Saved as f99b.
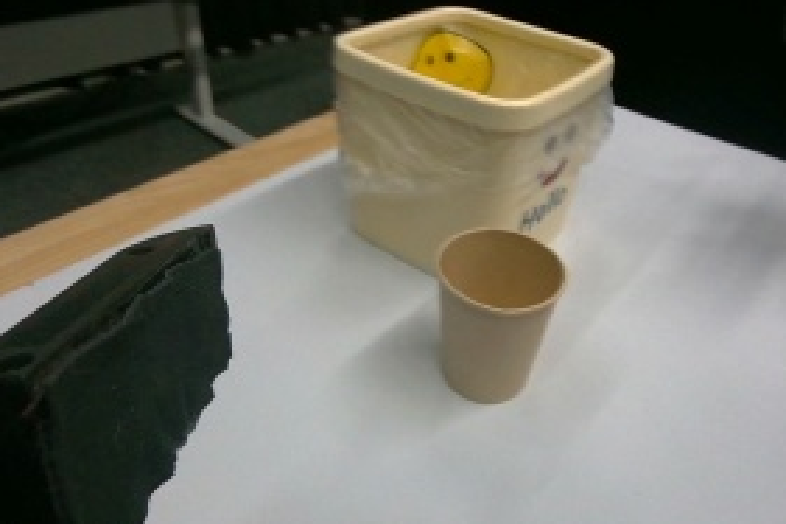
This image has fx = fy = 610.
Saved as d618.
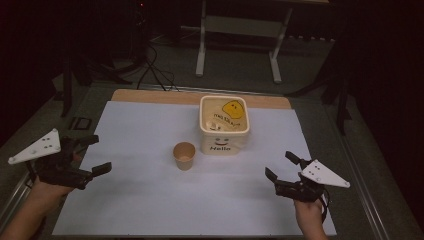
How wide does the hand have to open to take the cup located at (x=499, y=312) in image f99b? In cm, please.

5.6 cm.

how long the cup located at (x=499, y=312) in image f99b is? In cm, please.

10.0 cm.

